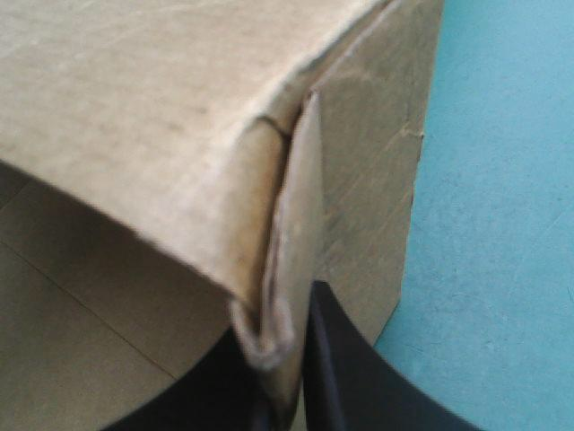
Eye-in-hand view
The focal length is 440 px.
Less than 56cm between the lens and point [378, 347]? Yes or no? Yes.
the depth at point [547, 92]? 28.8cm.
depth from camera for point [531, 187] 25.7cm.
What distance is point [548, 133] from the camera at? 27.3cm.
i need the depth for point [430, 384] 21.7cm.
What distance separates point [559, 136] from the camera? 27.0cm.
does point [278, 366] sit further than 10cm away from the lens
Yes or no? No.
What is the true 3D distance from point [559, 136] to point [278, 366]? 26.5cm.
